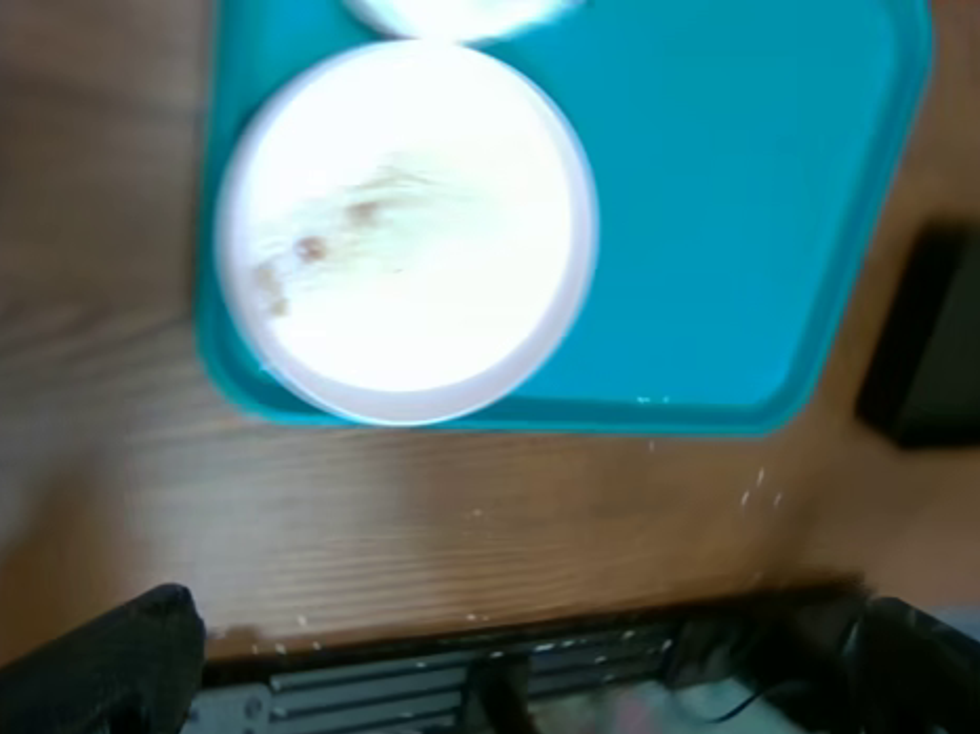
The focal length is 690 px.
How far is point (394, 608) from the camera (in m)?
0.433
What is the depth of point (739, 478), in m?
0.531
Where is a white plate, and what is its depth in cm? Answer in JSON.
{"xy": [423, 356], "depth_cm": 36.8}
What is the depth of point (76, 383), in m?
0.308
